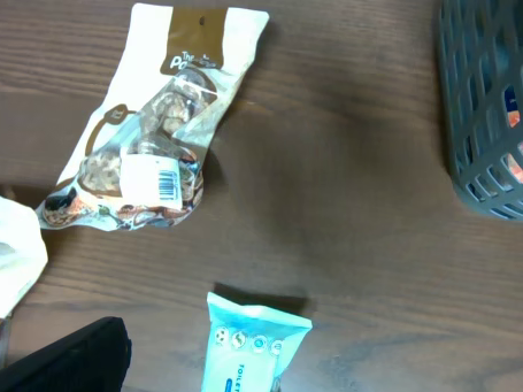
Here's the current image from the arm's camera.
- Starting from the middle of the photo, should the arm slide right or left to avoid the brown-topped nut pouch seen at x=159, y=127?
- Right
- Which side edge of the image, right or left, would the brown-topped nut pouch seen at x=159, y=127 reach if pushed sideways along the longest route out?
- Right
